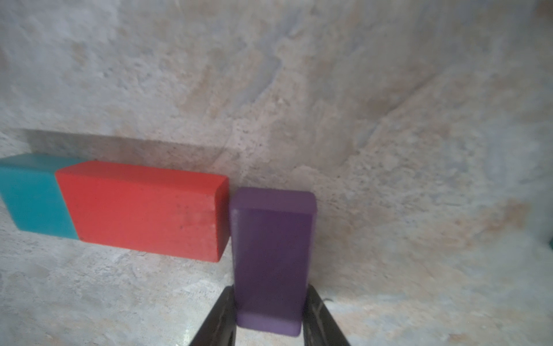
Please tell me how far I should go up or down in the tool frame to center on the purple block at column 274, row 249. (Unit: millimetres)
up 35
